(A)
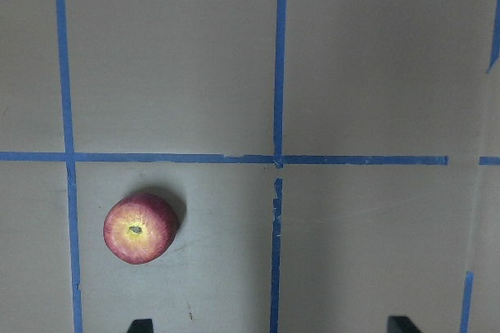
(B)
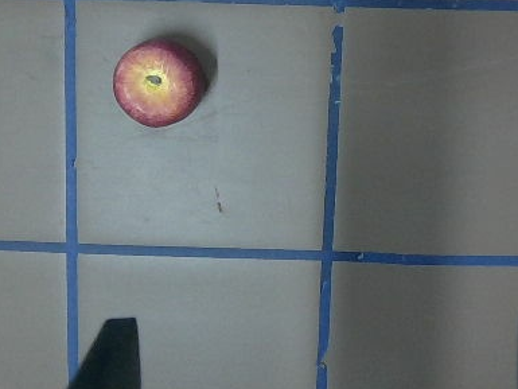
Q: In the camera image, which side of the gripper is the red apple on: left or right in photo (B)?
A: left
